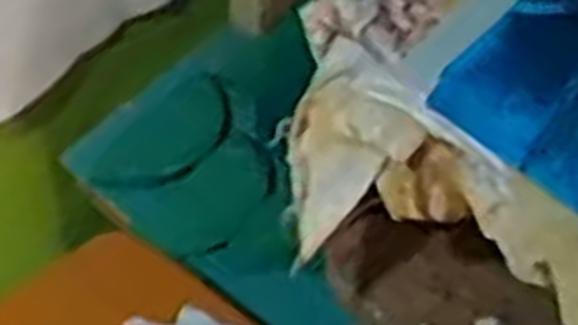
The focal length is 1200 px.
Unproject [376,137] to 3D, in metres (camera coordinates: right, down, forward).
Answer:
(0.047, -0.014, 0.649)

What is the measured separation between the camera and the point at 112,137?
97.2 cm

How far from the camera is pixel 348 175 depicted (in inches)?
26.28

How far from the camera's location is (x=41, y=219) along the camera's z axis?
1.091m

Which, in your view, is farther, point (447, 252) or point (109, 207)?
point (109, 207)

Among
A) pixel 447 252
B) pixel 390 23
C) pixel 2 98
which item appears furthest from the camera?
pixel 2 98

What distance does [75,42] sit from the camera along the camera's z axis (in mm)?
955

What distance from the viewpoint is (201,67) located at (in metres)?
1.004

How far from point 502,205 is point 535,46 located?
83 mm

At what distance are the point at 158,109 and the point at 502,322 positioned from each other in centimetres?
33.5

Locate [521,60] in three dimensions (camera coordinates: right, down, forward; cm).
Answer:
(11.8, -5.2, 60.5)

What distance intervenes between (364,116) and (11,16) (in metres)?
0.364

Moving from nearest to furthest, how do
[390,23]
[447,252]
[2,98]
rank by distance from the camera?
[390,23] < [447,252] < [2,98]

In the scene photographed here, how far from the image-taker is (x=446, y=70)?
0.605 m

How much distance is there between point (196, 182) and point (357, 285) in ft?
0.514

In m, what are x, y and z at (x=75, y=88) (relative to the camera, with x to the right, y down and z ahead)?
(-0.180, -0.063, 1.032)

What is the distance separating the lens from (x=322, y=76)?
2.154 feet

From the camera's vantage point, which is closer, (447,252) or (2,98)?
(447,252)

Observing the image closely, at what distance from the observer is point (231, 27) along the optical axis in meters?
1.016

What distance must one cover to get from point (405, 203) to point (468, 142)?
73 mm

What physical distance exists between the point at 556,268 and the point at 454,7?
0.477 ft

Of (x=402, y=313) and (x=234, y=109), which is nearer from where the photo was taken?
(x=402, y=313)

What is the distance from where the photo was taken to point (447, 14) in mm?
624
